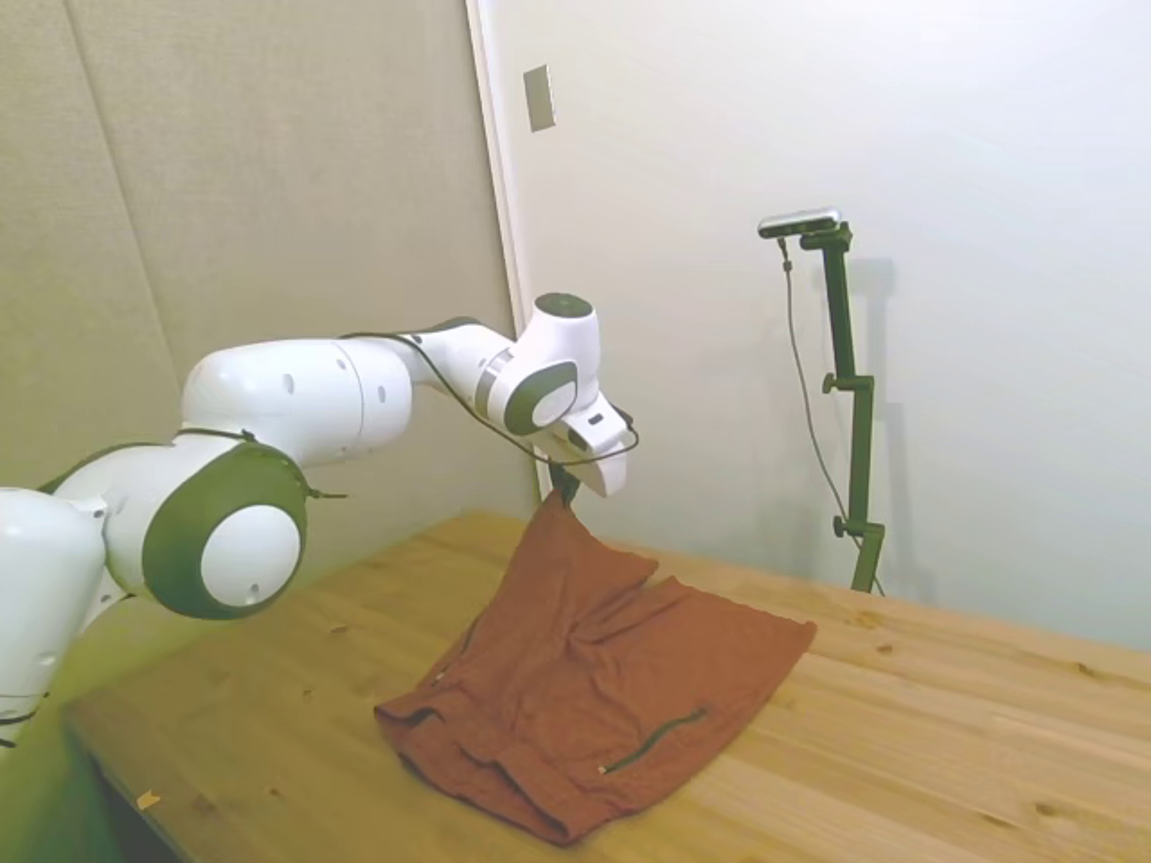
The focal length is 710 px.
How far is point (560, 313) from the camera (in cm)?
80.4
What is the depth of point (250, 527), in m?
0.46
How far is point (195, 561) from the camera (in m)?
0.44
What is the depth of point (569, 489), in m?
1.02
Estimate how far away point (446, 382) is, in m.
0.83
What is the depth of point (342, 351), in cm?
59.1
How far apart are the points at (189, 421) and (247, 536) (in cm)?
13.2
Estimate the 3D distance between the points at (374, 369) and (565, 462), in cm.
40.7
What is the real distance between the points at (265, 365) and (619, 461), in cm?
48.6
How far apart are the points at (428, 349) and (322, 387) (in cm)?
25.1
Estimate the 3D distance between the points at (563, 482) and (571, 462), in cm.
6.6
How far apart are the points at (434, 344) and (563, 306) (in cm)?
15.4
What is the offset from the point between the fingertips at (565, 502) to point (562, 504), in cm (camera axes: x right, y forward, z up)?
-0.5, -1.4, -0.1
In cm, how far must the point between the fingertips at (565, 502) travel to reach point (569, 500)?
1.6
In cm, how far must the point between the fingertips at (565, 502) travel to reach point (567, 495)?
3.5
